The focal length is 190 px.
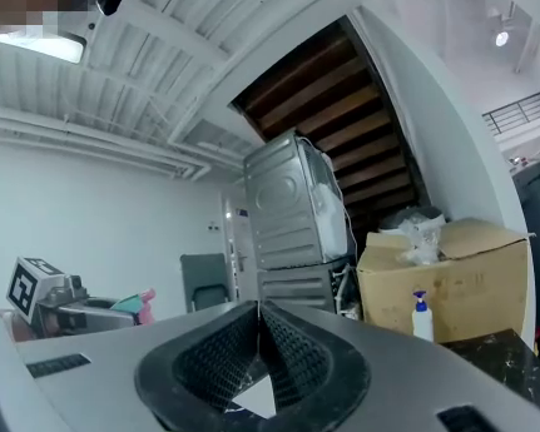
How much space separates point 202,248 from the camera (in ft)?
8.387

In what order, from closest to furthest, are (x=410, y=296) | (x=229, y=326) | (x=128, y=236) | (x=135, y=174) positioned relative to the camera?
(x=229, y=326)
(x=410, y=296)
(x=128, y=236)
(x=135, y=174)

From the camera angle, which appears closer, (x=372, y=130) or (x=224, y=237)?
(x=372, y=130)

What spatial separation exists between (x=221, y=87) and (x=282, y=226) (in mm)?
1304

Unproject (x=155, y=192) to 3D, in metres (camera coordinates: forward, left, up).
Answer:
(2.255, 1.502, 0.300)

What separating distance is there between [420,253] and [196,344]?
738mm

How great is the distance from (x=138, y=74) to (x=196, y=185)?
171.1 cm

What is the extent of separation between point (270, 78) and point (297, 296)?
1.838m

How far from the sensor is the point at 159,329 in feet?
0.215

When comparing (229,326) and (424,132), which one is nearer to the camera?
(229,326)

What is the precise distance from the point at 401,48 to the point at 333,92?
80.3 cm

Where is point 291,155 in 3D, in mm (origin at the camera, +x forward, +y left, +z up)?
(1140, -134, 375)

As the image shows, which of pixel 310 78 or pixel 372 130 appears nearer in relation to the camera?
pixel 310 78

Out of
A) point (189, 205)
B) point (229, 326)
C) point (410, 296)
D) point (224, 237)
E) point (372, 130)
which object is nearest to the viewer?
point (229, 326)

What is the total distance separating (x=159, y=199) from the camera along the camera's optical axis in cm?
227.0

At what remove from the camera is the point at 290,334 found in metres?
0.074

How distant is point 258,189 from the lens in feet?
4.222

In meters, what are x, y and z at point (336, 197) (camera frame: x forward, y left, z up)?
(1.216, -0.442, 0.122)

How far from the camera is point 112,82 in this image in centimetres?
121.9

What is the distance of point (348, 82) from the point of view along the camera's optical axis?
137.3 centimetres

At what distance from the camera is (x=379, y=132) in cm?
165.3

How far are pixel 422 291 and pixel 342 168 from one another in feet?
5.871

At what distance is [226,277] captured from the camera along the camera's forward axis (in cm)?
254.0
